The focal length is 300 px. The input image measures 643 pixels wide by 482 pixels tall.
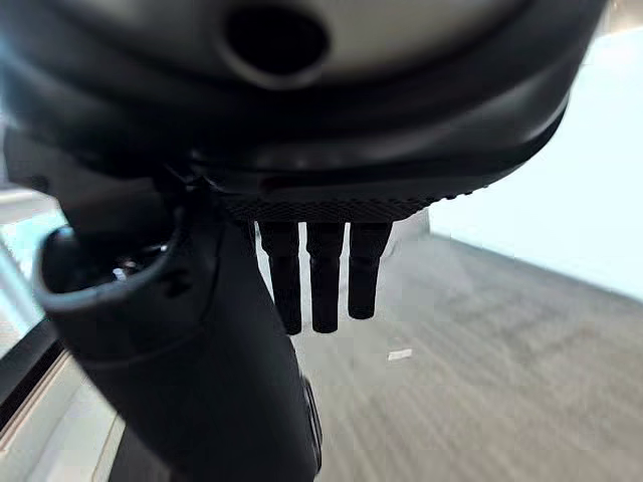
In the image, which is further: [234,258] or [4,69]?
[234,258]

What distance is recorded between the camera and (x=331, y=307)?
16.6cm

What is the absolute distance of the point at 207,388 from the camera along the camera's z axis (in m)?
0.061

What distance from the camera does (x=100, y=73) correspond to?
42 millimetres

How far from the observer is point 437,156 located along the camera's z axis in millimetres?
60

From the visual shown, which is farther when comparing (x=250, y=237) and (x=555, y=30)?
(x=250, y=237)

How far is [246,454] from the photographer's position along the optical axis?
70 mm

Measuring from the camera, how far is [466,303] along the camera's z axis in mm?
797

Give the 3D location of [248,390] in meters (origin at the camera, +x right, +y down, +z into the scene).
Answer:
(-0.016, 0.030, 0.067)

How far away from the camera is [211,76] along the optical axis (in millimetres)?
45

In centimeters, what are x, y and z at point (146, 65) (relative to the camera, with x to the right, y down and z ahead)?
(-2.5, -2.6, 4.3)

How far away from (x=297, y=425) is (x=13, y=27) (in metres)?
0.090

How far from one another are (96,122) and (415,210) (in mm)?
71

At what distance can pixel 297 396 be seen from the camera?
8.0 centimetres

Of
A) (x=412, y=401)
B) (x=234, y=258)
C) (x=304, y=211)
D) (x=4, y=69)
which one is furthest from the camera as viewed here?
(x=412, y=401)

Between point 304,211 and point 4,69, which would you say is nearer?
point 4,69

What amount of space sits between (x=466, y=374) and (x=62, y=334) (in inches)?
26.57

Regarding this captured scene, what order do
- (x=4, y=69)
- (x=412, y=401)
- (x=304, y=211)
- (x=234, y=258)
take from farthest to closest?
(x=412, y=401) > (x=304, y=211) > (x=234, y=258) > (x=4, y=69)

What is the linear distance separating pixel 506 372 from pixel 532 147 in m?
0.663

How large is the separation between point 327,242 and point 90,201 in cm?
9.9

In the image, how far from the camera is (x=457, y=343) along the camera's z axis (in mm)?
667

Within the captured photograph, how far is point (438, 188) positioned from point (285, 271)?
0.290ft

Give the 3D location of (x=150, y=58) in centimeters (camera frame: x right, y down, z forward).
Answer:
(-2.4, -2.7, 4.2)
